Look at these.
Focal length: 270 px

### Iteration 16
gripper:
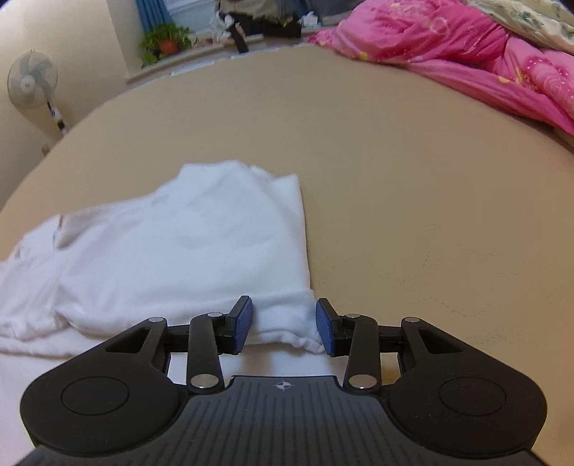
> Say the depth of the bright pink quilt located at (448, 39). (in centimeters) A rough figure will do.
About 46 cm.
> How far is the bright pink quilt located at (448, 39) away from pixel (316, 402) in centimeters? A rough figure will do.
It comes to 81 cm.
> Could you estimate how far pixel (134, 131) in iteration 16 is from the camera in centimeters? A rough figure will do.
It's about 50 cm away.
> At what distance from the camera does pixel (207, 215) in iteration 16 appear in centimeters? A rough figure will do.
20 cm or so.

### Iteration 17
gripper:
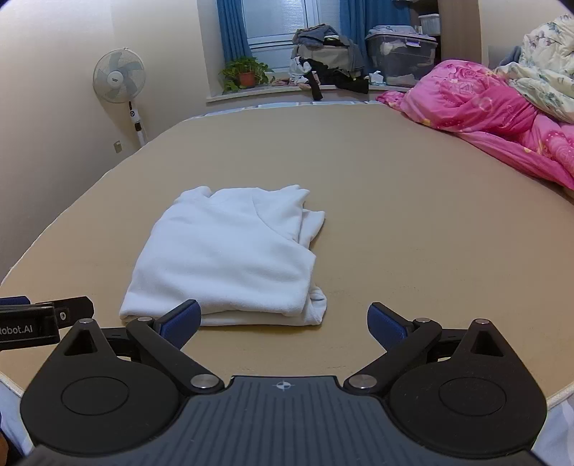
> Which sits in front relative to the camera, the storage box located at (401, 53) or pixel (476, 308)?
Pixel (476, 308) sits closer.
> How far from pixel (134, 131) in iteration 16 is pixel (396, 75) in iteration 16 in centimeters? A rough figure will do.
Around 64 cm.
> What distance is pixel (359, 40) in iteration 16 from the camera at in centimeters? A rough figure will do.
Close to 65 cm.
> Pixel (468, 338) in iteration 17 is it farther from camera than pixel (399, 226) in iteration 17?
Nope.
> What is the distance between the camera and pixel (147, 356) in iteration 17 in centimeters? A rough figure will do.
Pixel (147, 356) in iteration 17 sits about 7 cm away.
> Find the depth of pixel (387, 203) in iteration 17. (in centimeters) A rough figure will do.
It's about 46 cm away.
